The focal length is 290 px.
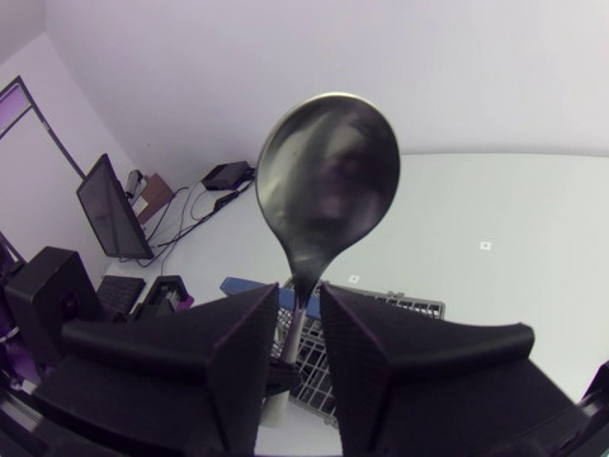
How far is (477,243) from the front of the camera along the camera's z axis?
41.2 centimetres

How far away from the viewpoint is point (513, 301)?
314mm

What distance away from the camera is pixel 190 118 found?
3.828 feet

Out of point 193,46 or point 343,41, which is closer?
point 343,41

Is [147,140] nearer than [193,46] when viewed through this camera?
No

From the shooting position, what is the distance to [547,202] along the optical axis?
0.37 m

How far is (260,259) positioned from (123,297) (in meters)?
0.59

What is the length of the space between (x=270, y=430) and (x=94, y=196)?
42.34 inches

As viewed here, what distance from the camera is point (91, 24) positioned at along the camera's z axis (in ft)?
3.17

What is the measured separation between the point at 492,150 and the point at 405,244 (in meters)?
0.33

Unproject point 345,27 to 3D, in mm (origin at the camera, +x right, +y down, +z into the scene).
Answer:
(92, -439, 516)

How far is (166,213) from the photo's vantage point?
133.6 centimetres

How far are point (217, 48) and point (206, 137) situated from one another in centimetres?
52.0

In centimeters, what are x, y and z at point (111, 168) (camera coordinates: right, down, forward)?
(-61.4, -18.3, 75.1)

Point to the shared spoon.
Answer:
[327, 178]

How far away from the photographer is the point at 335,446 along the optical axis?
297mm

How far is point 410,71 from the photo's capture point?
0.52 metres

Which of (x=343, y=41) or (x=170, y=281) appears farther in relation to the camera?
(x=343, y=41)
